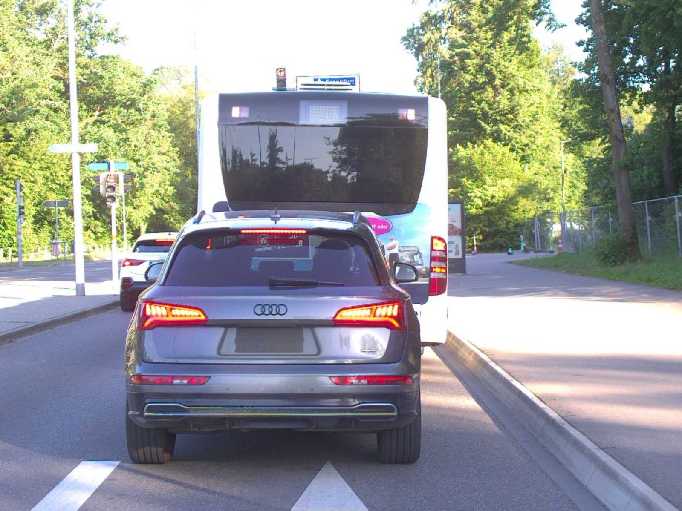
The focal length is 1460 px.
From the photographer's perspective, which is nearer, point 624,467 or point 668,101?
point 624,467

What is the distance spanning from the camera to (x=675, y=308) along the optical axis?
2248 centimetres

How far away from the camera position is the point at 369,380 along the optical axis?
8.64 m

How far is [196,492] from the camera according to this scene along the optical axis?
8454 millimetres

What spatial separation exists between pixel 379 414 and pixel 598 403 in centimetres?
306

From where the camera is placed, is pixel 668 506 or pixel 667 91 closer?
pixel 668 506

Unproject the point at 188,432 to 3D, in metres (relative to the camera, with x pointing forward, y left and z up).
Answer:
(9.26, 0.97, -1.11)

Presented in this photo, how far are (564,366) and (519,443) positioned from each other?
3.87 m

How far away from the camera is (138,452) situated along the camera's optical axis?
30.5ft

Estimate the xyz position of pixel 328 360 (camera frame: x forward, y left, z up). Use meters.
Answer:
(8.67, 0.07, -0.62)

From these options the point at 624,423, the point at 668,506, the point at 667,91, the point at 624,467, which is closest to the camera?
the point at 668,506

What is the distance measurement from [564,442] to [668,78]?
137ft

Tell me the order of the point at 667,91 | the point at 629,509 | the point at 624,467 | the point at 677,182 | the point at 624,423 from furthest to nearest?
the point at 677,182
the point at 667,91
the point at 624,423
the point at 624,467
the point at 629,509

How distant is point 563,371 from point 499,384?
2.28 ft

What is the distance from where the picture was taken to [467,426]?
37.1 feet

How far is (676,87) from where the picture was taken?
158 feet

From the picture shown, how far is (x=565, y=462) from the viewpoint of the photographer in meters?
9.64

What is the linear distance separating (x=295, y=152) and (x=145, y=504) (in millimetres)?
6716

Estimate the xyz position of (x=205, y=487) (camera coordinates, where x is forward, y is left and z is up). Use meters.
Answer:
(8.71, 0.81, -1.37)

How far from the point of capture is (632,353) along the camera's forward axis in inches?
604

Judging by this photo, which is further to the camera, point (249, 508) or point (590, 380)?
point (590, 380)

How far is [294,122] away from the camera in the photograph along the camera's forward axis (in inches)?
571

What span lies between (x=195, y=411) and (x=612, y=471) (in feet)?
8.03
